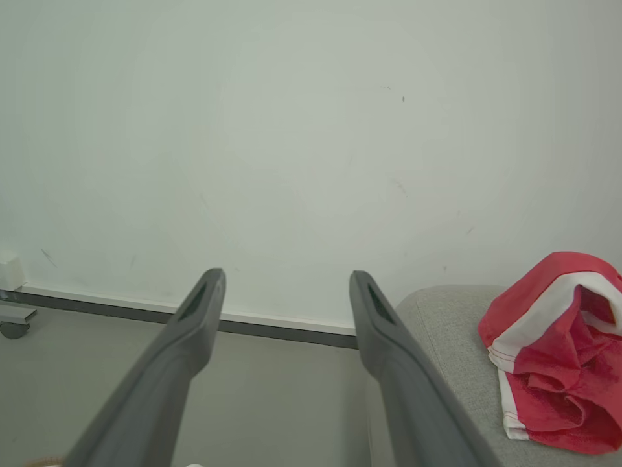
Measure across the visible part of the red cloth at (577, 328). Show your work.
Real span ≈ 16.1 cm
Edges: (524, 438), (608, 264)
Span in the image = √((608 − 524)² + (438 − 264)²) = 193 px
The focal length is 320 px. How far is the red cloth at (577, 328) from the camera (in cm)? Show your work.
Distance from the camera = focal length × real span ÷ span in the image = 320 × 16.1 ÷ 193 = 26.7 cm
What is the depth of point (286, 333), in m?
0.845
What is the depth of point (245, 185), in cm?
69.6
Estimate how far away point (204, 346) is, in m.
0.087
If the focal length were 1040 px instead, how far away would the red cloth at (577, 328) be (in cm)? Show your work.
Distance from the camera = focal length × real span ÷ span in the image = 1040 × 16.1 ÷ 193 = 86.8 cm
